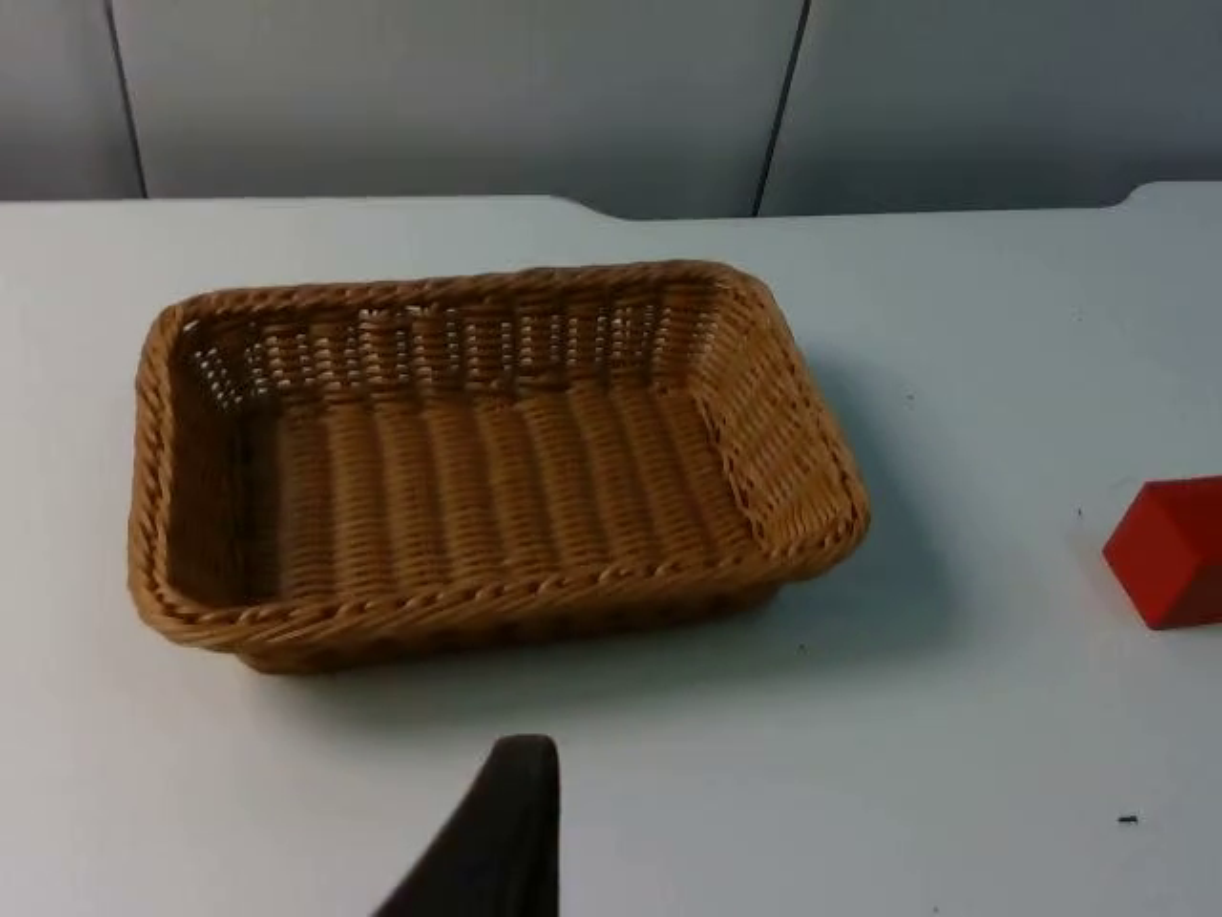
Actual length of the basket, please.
I'd say 0.297 m.
